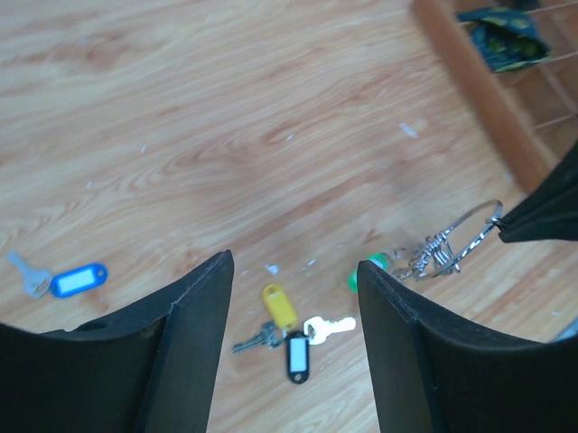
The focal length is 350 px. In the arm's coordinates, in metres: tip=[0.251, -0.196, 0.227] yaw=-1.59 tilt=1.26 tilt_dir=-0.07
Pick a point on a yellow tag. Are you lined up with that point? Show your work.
Yellow tag: at (284, 315)
Where the gripper would land if it went straight down: (260, 319)
Offset right in the image: about 0.022 m
Offset up in the image: about 0.004 m
Image right, in the arm's axes = (cos(yaw), sin(yaw)) = (cos(-1.59), sin(-1.59)) = (-0.019, -1.000)
Image up, in the arm's axes = (-sin(yaw), cos(yaw)) = (1.000, -0.019)
Move = offset right * image right + offset up * image up = 0.022 * (-0.019, -1.000) + 0.004 * (1.000, -0.019) = (0.004, -0.022) m
Goal = tip + move = (0.251, -0.196) + (0.004, -0.022) = (0.255, -0.218) m
Length of the move = sqrt(0.004^2 + (-0.022)^2) = 0.022 m
Lined up (within 0.02 m)? 0.022 >= 0.02, so no
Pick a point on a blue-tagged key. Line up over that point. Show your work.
Blue-tagged key: at (87, 277)
Where the gripper would land if it went straight down: (260, 319)
Offset right in the image: about -0.166 m
Offset up in the image: about 0.030 m
Image right, in the arm's axes = (cos(yaw), sin(yaw)) = (cos(-1.59), sin(-1.59)) = (-0.019, -1.000)
Image up, in the arm's axes = (-sin(yaw), cos(yaw)) = (1.000, -0.019)
Move = offset right * image right + offset up * image up = -0.166 * (-0.019, -1.000) + 0.030 * (1.000, -0.019) = (0.033, 0.165) m
Goal = tip + move = (0.251, -0.196) + (0.033, 0.165) = (0.284, -0.031) m
Length of the move = sqrt(0.033^2 + 0.165^2) = 0.168 m
Lined up before moving (within 0.02 m)? 0.168 >= 0.02, so no
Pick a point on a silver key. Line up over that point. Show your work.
Silver key: at (267, 338)
Where the gripper would land if it went straight down: (260, 319)
Offset right in the image: about 0.007 m
Offset up in the image: about -0.018 m
Image right, in the arm's axes = (cos(yaw), sin(yaw)) = (cos(-1.59), sin(-1.59)) = (-0.019, -1.000)
Image up, in the arm's axes = (-sin(yaw), cos(yaw)) = (1.000, -0.019)
Move = offset right * image right + offset up * image up = 0.007 * (-0.019, -1.000) + (-0.018) * (1.000, -0.019) = (-0.018, -0.007) m
Goal = tip + move = (0.251, -0.196) + (-0.018, -0.007) = (0.233, -0.203) m
Length of the move = sqrt((-0.018)^2 + (-0.007)^2) = 0.019 m
Lined up before moving (within 0.02 m)? 0.019 < 0.02, so yes
